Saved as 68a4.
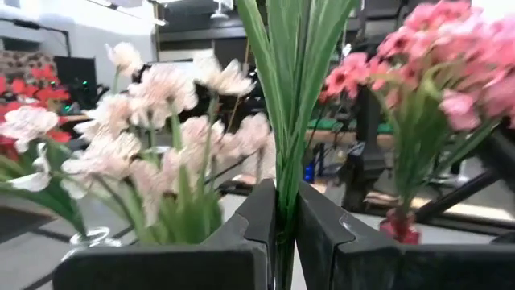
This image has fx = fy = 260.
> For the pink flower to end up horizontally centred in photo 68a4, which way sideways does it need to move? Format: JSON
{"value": "left"}
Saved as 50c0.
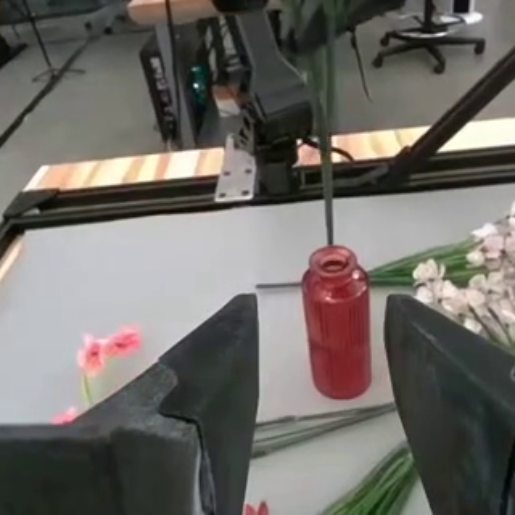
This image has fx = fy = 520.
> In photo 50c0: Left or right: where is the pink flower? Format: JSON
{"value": "left"}
